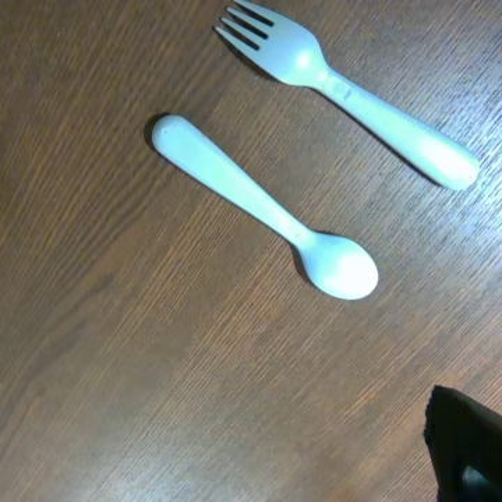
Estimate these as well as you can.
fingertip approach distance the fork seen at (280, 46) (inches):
6.7
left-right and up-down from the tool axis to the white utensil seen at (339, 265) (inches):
right: 3.4, down: 1.8
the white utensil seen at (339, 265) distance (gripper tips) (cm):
18.9
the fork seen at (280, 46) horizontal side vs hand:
right
